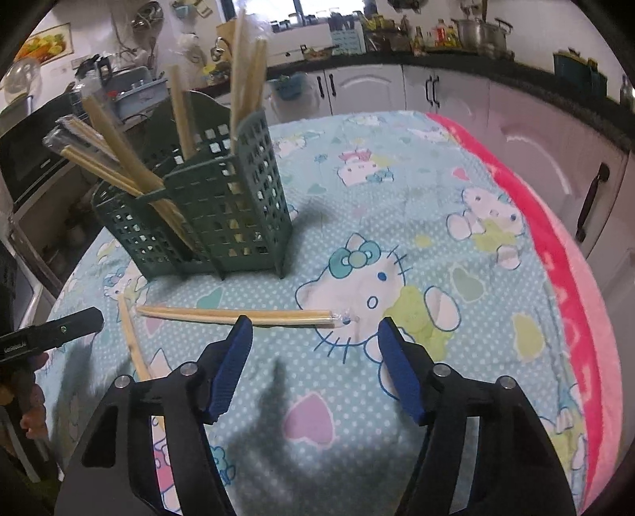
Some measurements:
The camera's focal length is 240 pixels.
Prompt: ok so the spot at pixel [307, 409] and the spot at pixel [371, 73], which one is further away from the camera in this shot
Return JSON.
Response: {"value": "spot at pixel [371, 73]"}

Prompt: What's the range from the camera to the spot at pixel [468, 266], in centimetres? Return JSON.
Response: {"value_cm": 16.8}

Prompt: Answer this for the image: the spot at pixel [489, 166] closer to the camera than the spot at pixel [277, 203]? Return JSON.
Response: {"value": false}

